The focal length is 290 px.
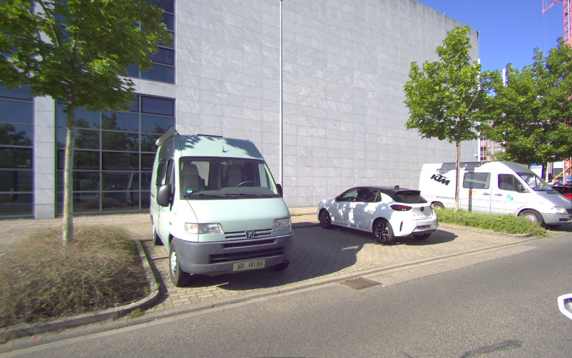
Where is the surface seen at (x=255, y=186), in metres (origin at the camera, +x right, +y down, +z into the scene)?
(-0.60, 0.09, 5.36)

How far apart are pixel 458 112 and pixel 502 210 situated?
3.78m

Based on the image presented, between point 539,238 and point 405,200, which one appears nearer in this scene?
point 405,200

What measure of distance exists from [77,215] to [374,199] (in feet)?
38.5

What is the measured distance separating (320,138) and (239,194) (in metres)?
14.5

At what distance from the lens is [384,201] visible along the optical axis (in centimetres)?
772

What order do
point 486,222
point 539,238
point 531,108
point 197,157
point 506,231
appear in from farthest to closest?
point 531,108 > point 486,222 > point 506,231 > point 539,238 > point 197,157

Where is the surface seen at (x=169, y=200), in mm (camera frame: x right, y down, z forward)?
(-1854, 284, 4562)

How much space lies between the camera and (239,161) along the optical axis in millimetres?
6518

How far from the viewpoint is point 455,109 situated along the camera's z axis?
10471 mm

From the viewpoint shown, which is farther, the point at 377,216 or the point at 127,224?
the point at 127,224

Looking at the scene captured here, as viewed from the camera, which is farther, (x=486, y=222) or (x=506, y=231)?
(x=486, y=222)

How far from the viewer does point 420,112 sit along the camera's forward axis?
37.6ft

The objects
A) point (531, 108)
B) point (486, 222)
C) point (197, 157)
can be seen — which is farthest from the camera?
point (531, 108)

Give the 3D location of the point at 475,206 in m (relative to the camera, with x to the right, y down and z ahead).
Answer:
(7.63, 0.99, 11.93)

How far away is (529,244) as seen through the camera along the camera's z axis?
7.43 m

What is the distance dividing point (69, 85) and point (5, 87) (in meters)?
0.85

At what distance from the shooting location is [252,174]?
20.7 ft

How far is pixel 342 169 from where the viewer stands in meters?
19.7

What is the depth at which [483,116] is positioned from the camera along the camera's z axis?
1118 centimetres

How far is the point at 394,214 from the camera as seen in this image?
7391 millimetres

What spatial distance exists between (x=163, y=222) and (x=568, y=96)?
17.8 m

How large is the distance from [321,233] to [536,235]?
641 cm
